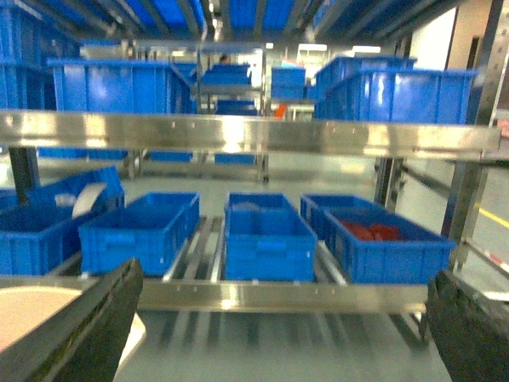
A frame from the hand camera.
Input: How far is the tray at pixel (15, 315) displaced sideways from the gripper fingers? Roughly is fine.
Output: Left by 233 millimeters.
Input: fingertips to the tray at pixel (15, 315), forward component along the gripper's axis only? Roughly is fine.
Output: 145 millimeters.
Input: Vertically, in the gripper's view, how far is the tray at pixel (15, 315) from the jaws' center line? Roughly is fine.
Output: Down by 202 millimeters.
